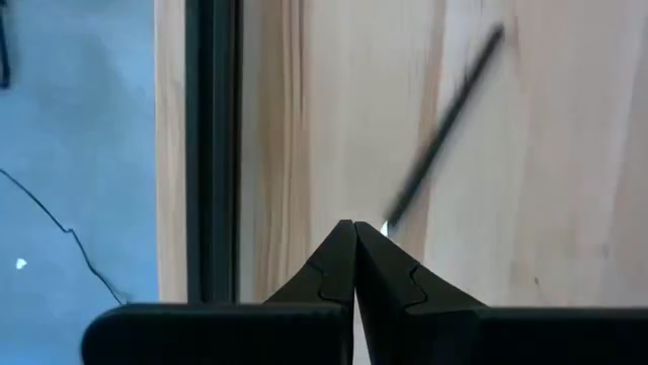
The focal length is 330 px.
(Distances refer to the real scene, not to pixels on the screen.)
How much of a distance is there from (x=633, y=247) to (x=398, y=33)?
0.151 m

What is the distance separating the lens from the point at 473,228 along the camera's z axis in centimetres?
15.9

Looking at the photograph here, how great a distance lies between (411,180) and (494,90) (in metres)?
0.056

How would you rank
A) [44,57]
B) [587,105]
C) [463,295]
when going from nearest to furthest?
1. [463,295]
2. [587,105]
3. [44,57]

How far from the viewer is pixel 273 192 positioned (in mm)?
163

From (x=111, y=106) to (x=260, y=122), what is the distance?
1115mm

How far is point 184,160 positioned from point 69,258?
4.228 feet

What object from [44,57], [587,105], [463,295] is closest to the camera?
[463,295]

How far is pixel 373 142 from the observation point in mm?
157

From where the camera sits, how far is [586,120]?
0.149m

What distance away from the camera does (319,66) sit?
154 millimetres

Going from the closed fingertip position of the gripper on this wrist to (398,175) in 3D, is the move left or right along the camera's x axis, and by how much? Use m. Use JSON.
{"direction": "right", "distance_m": 0.025}

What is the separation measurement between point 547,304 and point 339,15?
17.3 centimetres

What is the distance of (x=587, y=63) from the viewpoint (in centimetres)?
14.6

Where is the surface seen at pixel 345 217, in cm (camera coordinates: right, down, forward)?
(1.0, 1.6, 16.3)

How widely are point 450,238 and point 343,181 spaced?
59 millimetres

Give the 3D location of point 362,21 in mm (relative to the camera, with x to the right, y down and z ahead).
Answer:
(17, -75, 151)

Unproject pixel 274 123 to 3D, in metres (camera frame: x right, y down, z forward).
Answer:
(-0.025, -0.030, 0.159)

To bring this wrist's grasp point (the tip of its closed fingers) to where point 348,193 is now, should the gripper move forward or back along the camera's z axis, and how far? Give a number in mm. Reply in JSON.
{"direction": "forward", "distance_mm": 52}

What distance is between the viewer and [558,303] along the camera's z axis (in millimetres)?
161

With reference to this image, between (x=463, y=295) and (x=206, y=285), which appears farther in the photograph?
(x=206, y=285)

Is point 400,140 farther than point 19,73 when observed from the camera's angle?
No

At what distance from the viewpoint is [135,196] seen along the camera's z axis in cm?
107.1

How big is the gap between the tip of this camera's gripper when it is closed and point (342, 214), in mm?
53

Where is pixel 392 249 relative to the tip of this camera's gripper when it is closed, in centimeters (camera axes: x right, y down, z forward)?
(0.7, -0.3, -2.7)

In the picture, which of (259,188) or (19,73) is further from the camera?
(19,73)

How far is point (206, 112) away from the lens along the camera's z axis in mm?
148
